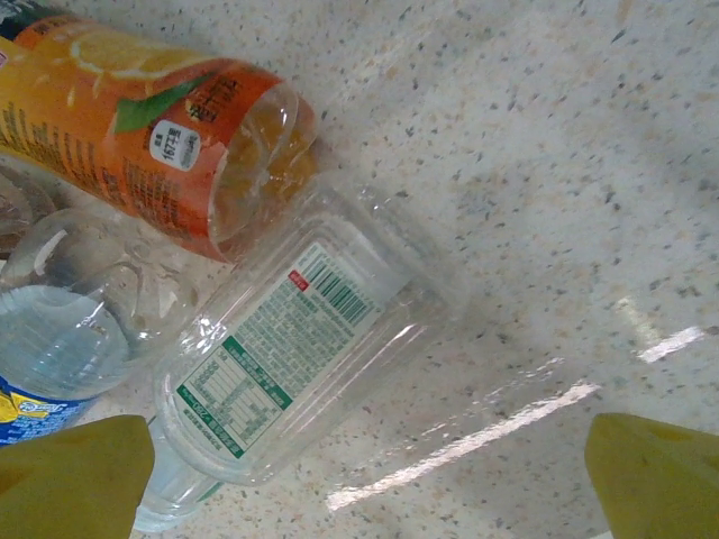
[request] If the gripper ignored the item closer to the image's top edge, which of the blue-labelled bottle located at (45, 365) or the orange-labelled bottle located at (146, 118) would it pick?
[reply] The blue-labelled bottle.
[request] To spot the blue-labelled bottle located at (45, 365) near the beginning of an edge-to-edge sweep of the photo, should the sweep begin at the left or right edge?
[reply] Left.
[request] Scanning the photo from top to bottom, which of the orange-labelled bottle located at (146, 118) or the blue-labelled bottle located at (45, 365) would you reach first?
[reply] The orange-labelled bottle.
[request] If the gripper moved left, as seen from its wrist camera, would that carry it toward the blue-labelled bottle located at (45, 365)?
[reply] Yes.
